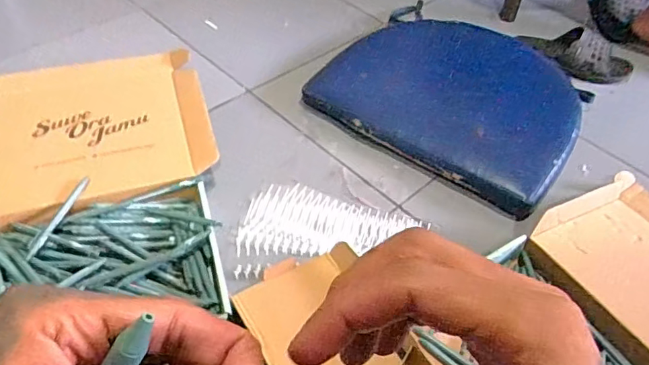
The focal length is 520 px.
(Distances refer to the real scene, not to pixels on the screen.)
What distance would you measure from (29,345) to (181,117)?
0.755m

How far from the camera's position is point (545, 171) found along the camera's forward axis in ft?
2.740

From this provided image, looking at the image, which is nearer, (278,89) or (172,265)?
(172,265)

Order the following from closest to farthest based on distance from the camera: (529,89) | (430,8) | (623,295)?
1. (623,295)
2. (529,89)
3. (430,8)

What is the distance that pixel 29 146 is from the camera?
826 millimetres

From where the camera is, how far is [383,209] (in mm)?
845

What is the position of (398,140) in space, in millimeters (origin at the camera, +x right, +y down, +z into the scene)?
(134, -75, 930)

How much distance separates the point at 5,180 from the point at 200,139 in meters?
0.283

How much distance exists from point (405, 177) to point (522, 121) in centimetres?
23.2

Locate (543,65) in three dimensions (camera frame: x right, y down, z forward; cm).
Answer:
(42.5, -22.8, 99.4)

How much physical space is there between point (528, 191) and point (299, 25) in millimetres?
652

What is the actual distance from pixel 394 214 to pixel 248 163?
264 millimetres

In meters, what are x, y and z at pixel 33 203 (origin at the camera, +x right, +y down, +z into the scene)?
(-0.415, 0.030, 0.763)

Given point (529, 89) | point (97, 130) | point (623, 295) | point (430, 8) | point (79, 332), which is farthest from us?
point (430, 8)

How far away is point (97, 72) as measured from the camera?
3.108 feet

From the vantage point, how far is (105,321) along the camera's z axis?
0.553ft

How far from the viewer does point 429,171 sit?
902 mm

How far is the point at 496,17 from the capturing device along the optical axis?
122.1cm

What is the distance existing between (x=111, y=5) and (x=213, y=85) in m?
0.373

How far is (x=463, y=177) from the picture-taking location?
0.869 metres

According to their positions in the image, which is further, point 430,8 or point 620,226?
point 430,8

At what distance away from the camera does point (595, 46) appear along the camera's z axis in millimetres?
1064
